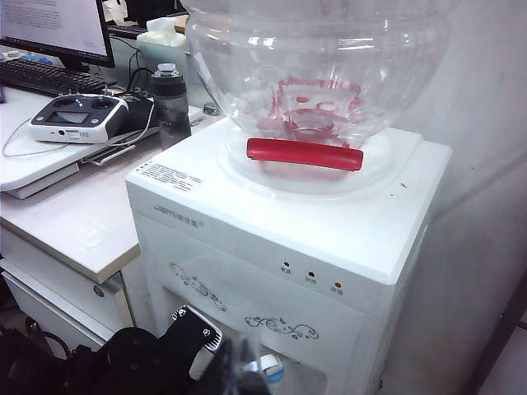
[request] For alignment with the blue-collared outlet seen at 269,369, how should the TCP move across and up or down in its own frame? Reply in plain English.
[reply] To line the gripper up with the blue-collared outlet seen at 269,369 in its own frame, it should move 0.7 centimetres to the right and 29.4 centimetres down.
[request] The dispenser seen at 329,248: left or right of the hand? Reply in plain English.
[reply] From the hand's current position, the dispenser seen at 329,248 is to the right.
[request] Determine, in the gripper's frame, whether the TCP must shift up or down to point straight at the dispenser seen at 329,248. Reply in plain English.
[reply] For pointing at the dispenser seen at 329,248, the required vertical shift in the gripper's own frame is down.
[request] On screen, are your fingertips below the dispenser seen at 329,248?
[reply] Yes.
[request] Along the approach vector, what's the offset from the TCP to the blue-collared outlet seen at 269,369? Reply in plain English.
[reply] In the gripper's forward direction, the gap from the tips to the blue-collared outlet seen at 269,369 measures 18.9 centimetres.
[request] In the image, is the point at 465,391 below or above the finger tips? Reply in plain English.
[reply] The point at 465,391 appears below the finger tips in the image.
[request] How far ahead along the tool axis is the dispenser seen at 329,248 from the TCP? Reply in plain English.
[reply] Along the gripper's pointing direction, the dispenser seen at 329,248 lies ahead of the fingertips by 18.7 centimetres.
